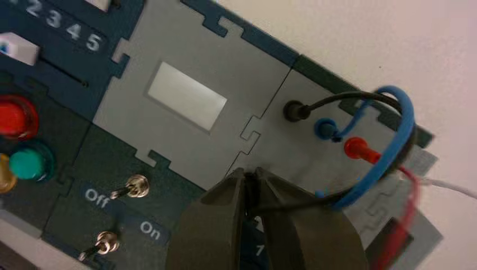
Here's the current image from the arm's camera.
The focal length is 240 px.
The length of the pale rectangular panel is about 0.049 m.
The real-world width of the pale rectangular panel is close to 0.025 m.
